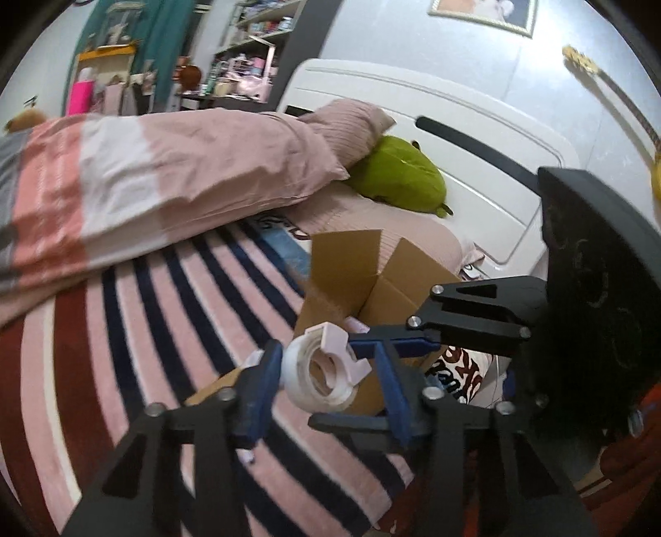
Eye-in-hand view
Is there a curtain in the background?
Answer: Yes, a teal curtain hangs in the background.
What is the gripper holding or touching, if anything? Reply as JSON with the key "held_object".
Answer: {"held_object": "white ring-shaped plastic item"}
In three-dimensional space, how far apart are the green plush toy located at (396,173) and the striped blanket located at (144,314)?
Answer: The distance from the green plush toy located at (396,173) to the striped blanket located at (144,314) is 27.9 inches.
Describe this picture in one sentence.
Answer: A black and blue gripper holds a white ring-shaped item over a bed with striped bedding, with an open cardboard box, pillows and a white headboard behind it.
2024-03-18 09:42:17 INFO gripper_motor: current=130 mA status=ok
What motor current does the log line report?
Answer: 130 mA
